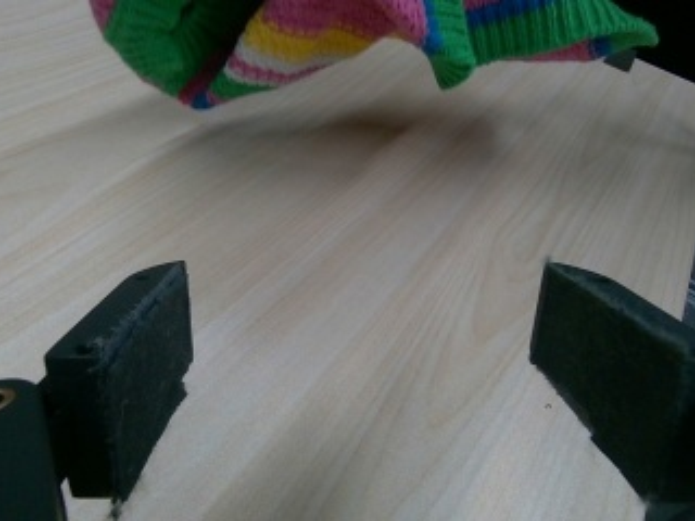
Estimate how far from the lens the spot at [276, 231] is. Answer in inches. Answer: 7.7 inches from the camera.
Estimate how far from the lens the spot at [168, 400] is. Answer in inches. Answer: 3.3 inches from the camera.
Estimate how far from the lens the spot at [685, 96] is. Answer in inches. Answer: 14.7 inches from the camera.
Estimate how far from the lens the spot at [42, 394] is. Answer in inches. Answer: 2.5 inches from the camera.
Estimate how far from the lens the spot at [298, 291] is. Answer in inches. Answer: 7.1 inches from the camera.
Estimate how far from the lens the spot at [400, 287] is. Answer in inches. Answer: 7.5 inches from the camera.
